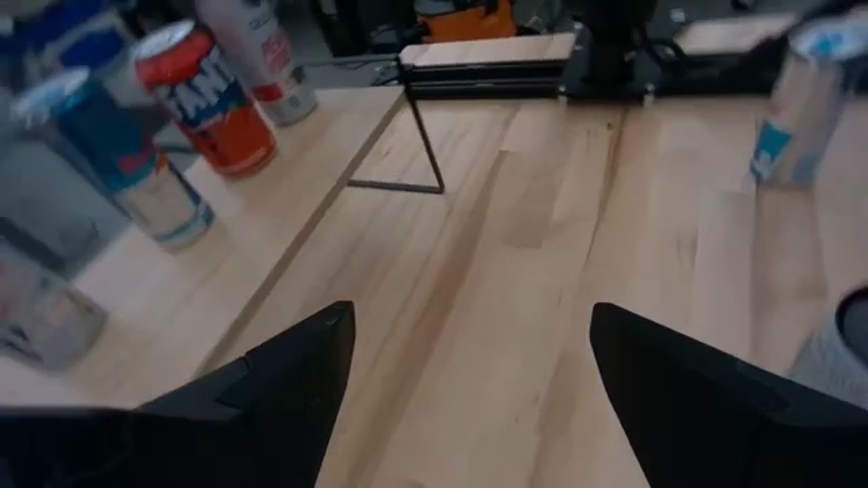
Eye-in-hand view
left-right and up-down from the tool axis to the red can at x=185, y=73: left: 20.4 cm; up: 6.7 cm
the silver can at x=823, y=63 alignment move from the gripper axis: right: 28.5 cm; up: 7.5 cm
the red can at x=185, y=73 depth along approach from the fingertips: 26.1 cm
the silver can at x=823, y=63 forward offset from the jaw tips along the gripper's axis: 26.6 cm
